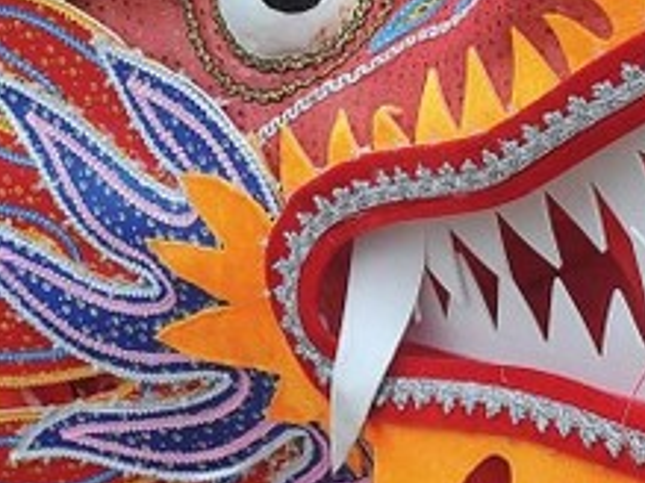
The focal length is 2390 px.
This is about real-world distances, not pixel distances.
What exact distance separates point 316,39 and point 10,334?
428mm

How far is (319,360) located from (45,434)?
0.37 metres

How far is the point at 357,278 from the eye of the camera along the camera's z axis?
2.01 meters

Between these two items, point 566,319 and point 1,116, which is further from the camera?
point 1,116

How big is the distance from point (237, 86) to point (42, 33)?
8.5 inches

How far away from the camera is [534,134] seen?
72.4 inches

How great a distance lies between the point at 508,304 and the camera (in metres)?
1.96

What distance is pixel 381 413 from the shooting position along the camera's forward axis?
202 centimetres

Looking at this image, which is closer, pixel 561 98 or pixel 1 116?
pixel 561 98

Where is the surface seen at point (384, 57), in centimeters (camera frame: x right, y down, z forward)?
(5, -16, 206)

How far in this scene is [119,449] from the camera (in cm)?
226

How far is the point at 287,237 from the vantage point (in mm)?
2039

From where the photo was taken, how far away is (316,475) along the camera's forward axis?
7.13 feet

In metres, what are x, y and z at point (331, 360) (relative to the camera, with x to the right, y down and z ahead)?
(0.01, 0.10, 2.05)

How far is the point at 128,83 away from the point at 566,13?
1.71 ft

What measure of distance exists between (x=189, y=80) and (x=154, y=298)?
205 millimetres

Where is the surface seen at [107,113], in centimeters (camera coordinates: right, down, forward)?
(-20, -12, 225)

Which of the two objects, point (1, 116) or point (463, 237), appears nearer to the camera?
point (463, 237)

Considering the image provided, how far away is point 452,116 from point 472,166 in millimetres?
54

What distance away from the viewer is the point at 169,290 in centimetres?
218

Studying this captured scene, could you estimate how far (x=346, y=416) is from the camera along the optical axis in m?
2.02
